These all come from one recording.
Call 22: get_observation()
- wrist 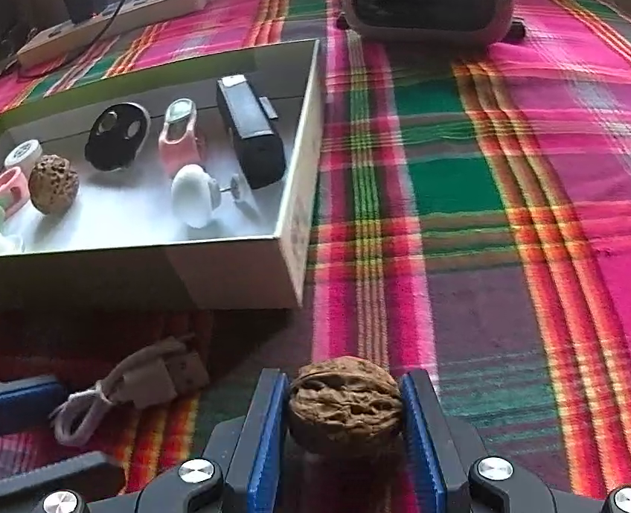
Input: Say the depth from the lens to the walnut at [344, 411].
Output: 4 in
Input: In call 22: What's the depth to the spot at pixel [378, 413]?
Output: 4 in
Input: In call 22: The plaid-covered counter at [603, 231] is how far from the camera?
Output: 6 in
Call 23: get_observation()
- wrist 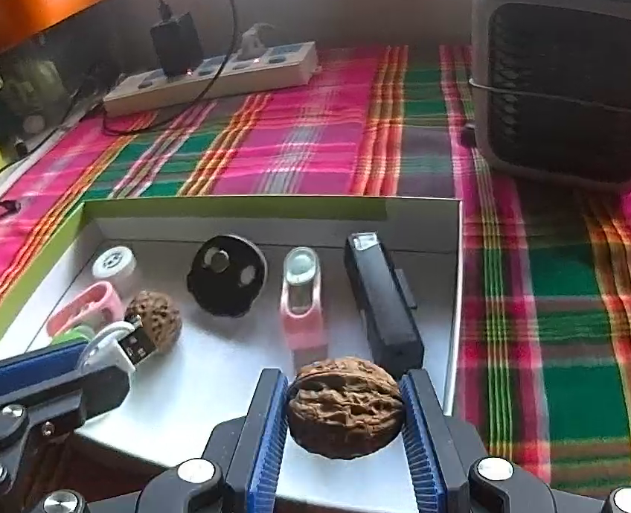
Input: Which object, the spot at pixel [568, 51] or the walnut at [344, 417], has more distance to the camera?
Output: The spot at pixel [568, 51]
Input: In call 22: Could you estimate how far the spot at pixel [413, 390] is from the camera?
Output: 4 in
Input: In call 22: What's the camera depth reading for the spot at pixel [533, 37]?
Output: 11 in
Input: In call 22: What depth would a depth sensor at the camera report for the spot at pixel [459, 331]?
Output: 6 in
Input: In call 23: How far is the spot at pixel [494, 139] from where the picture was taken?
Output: 10 in
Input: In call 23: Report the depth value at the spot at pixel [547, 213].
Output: 10 in
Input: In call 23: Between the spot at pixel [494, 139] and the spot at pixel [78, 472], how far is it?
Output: 11 in
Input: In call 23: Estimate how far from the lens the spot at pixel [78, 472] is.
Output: 7 in
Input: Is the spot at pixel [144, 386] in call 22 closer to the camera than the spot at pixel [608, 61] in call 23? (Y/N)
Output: Y
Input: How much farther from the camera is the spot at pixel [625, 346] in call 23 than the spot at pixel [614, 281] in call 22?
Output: 1 in
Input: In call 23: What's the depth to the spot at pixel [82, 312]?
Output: 9 in
